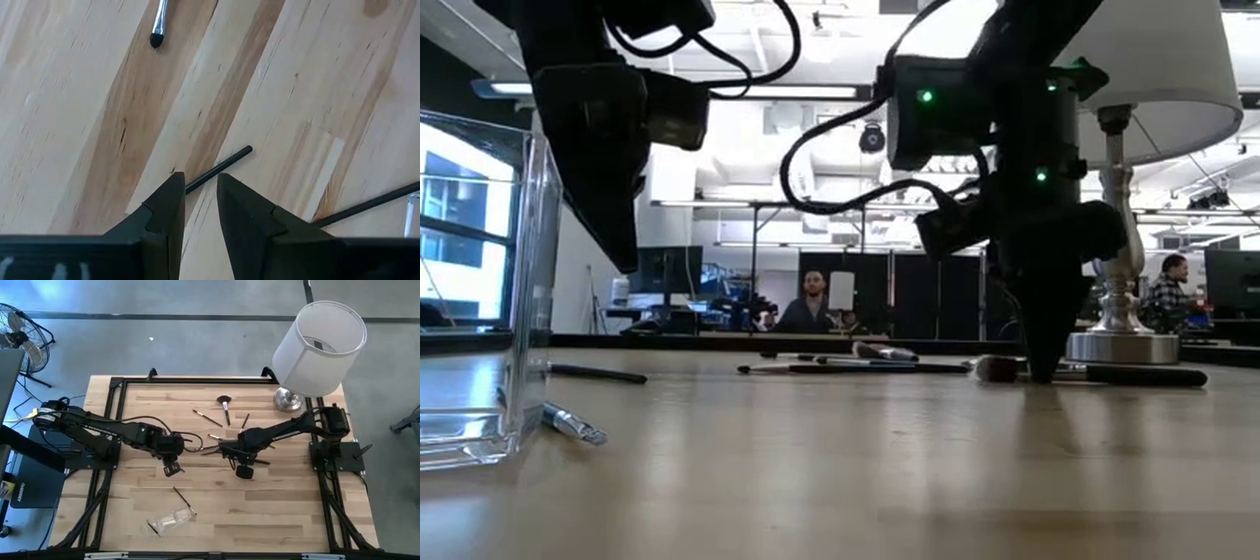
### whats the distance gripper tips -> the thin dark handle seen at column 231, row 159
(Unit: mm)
76 millimeters.

